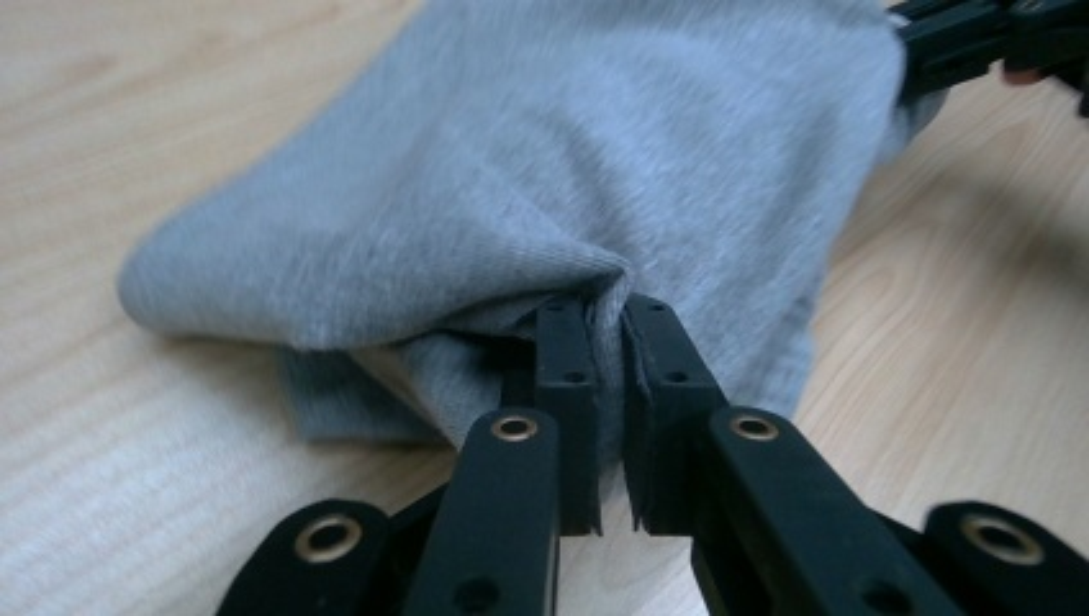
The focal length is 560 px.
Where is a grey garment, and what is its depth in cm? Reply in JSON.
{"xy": [594, 147], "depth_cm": 12.3}
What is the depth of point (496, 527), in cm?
5.5
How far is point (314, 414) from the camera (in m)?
0.125
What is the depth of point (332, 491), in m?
0.129
